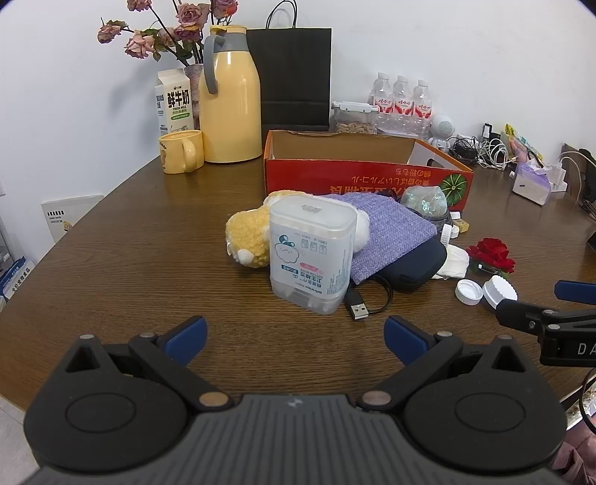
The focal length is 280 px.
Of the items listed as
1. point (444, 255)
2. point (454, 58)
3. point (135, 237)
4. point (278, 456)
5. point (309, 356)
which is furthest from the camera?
point (454, 58)

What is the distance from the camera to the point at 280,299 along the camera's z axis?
9.62 inches

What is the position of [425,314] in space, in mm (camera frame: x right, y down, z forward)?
(117, 58, 227)

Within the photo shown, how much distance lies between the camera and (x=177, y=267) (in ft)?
0.91

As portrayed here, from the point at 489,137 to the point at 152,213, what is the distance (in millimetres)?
984

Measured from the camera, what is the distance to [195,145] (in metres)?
0.52

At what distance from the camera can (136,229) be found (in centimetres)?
34.5

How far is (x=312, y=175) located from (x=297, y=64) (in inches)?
16.51

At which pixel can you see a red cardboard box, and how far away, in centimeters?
(358, 179), 37.1 centimeters

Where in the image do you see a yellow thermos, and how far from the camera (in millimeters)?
(231,101), 505 millimeters

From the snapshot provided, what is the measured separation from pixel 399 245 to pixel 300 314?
0.371ft

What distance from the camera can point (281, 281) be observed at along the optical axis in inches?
9.21

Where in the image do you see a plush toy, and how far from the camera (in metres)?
(250,239), 0.245 metres

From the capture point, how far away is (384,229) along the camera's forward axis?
0.27 metres

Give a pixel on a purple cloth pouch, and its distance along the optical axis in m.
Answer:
(387, 235), 0.265 m

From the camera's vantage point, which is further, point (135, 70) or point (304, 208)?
point (135, 70)

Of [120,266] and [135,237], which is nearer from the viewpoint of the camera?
[120,266]

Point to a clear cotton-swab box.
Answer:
[311,254]

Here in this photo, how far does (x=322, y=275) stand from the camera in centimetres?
20.6

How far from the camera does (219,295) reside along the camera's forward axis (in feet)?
0.81

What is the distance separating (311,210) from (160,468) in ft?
0.62

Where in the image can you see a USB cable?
(360, 308)

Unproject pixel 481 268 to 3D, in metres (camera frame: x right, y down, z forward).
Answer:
(0.214, 0.021, 0.270)
